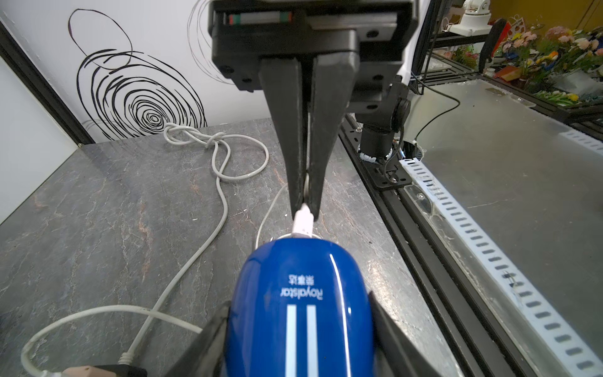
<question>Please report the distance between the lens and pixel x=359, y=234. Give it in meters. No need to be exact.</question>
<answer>0.33m.</answer>
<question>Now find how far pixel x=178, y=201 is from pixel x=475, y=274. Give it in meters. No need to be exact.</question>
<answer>0.49m.</answer>
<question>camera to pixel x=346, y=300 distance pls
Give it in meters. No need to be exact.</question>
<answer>0.08m.</answer>
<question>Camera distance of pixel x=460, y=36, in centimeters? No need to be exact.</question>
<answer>96cm.</answer>
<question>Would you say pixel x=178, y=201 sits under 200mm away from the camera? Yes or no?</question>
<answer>No.</answer>
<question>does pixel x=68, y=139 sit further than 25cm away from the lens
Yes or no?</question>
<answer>Yes.</answer>
